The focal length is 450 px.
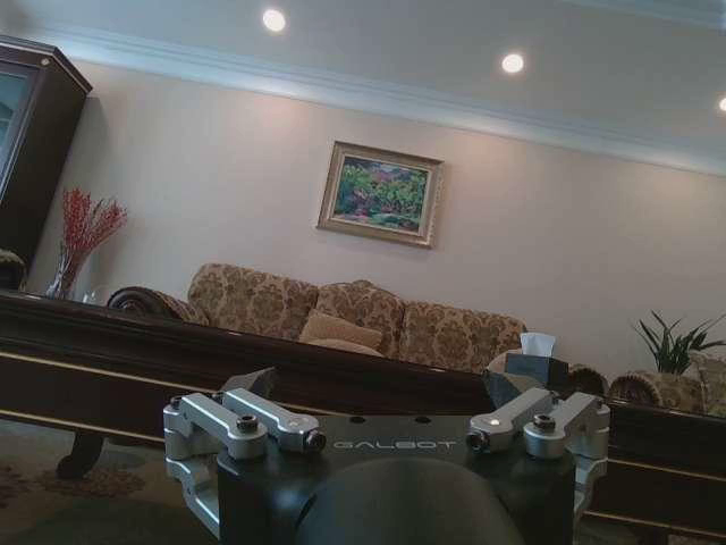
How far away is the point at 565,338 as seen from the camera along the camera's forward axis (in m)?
2.898

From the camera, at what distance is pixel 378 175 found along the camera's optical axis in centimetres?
307.5

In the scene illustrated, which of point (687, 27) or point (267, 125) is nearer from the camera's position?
point (687, 27)

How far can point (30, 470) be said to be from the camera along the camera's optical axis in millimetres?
1343

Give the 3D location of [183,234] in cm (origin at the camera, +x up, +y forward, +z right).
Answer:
(27.1, 294.0, -115.9)

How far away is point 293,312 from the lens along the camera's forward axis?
100.80 inches

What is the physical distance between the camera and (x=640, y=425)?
75.1 centimetres

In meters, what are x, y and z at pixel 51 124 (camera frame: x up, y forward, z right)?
(0.966, 2.813, -1.959)

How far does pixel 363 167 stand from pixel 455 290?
1.050 m

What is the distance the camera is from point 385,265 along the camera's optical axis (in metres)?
2.964

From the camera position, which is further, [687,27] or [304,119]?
[304,119]

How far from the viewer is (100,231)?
283.6 centimetres

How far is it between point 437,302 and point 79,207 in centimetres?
232.7

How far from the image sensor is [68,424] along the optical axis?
2.328ft

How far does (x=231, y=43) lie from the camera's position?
3064 mm

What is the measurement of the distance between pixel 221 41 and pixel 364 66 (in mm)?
1008

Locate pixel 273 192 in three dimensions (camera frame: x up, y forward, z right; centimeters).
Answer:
(56.6, 303.6, -57.3)

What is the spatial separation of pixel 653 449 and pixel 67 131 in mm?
3540

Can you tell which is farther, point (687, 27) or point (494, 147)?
point (494, 147)

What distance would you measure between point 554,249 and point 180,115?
2772 mm

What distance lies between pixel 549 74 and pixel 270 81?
1.898 meters
